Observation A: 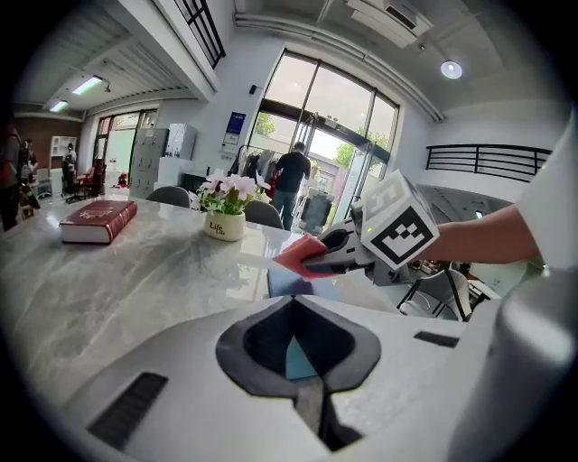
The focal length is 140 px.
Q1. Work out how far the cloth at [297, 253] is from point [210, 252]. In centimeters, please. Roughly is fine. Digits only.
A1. 22

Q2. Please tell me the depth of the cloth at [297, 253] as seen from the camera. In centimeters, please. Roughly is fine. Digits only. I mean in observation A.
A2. 22

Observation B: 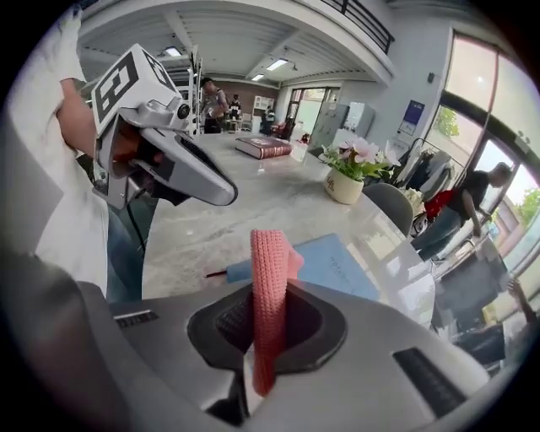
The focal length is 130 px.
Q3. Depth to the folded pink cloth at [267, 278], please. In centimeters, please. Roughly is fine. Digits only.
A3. 7

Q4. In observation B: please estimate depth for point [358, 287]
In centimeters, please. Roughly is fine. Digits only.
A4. 17

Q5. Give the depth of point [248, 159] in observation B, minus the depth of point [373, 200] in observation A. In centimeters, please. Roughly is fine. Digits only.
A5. 30

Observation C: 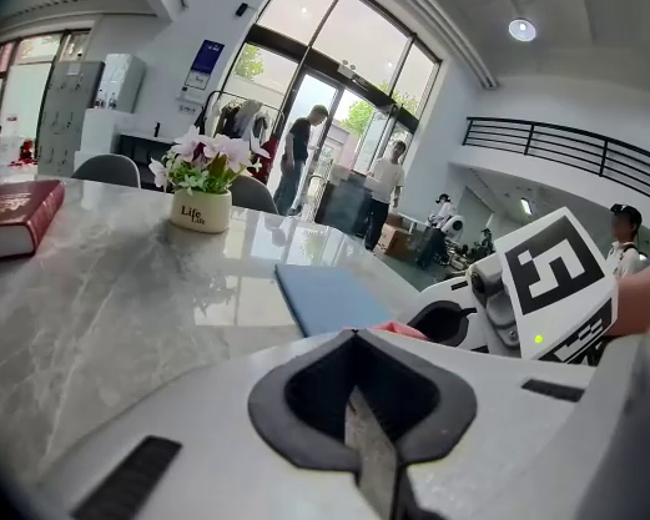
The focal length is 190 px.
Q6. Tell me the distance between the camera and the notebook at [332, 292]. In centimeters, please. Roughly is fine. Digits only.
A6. 30

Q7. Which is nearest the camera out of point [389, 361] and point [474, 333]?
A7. point [389, 361]

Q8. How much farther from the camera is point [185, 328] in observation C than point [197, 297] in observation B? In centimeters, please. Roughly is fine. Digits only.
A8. 11

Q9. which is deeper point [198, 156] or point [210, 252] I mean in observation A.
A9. point [198, 156]

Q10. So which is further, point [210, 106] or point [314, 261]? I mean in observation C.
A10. point [210, 106]

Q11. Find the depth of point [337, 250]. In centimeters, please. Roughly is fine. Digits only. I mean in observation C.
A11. 50

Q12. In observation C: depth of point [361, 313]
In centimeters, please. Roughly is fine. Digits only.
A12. 28

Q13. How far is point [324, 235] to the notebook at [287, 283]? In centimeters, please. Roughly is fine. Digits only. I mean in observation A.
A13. 12

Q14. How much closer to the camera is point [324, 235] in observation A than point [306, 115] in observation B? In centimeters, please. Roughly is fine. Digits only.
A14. 338

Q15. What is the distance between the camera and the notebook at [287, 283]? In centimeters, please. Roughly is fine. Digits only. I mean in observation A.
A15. 27

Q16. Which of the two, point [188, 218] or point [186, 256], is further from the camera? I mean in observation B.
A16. point [188, 218]

